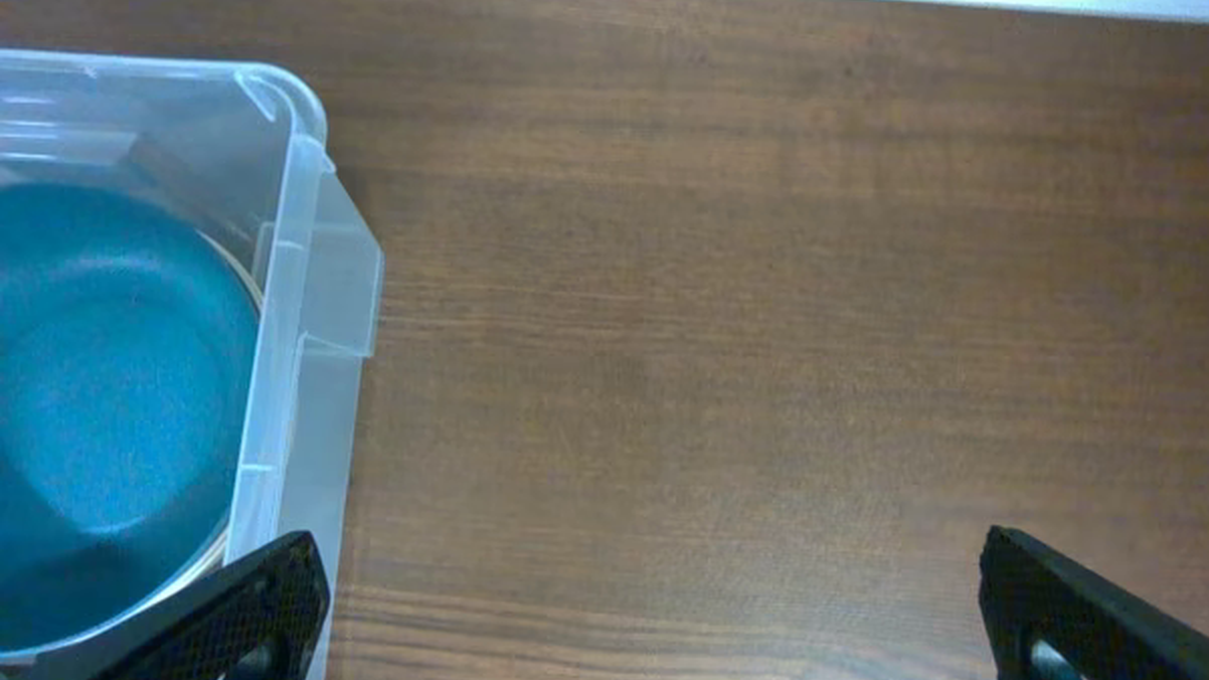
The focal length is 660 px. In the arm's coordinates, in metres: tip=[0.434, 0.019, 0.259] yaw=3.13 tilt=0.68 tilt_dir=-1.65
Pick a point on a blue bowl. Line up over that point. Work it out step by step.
Blue bowl: at (101, 395)
Where the gripper would land: (611, 517)
Offset right in the picture ≈ -0.262 m
Offset up in the picture ≈ 0.059 m
Picture right, in the arm's axes = (cos(yaw), sin(yaw)) = (cos(3.13), sin(3.13)) = (-1.000, 0.012)
Picture up, in the arm's axes = (-sin(yaw), cos(yaw)) = (-0.012, -1.000)
Move = offset right · picture right + offset up · picture up = -0.262 · (-1.000, 0.012) + 0.059 · (-0.012, -1.000) = (0.261, -0.062) m
New position = tip + move = (0.434, 0.019) + (0.261, -0.062) = (0.695, -0.043) m
Length of the move = √(0.261² + (-0.062)²) = 0.268 m
Lined up already (within 0.02 m)? 0.268 ≥ 0.02, so no
